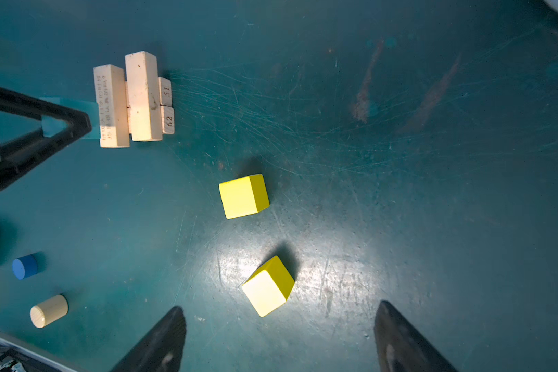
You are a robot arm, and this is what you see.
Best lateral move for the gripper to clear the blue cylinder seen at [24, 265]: right.
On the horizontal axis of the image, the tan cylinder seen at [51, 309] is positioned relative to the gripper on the left.
